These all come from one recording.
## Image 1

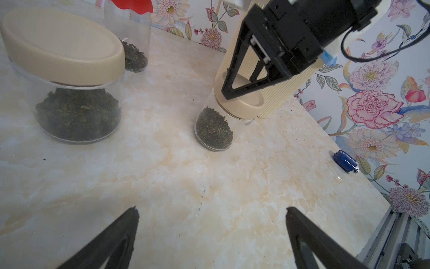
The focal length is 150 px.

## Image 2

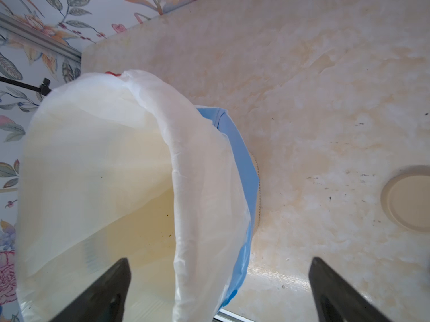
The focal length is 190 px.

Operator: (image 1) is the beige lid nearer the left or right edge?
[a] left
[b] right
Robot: [a]
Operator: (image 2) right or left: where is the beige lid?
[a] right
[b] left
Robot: [a]
